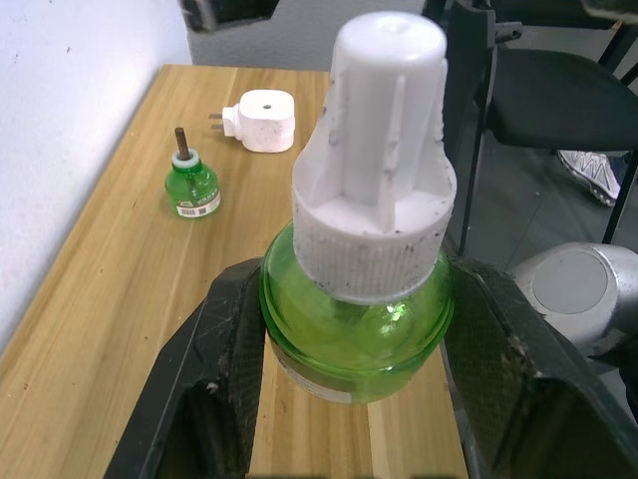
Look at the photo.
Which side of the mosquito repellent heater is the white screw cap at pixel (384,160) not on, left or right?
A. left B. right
A
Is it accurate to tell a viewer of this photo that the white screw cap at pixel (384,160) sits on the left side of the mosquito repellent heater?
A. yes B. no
B
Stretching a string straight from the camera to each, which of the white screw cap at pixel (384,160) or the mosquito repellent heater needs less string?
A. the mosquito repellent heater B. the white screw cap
B
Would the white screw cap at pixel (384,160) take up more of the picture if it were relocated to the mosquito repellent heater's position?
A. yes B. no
B
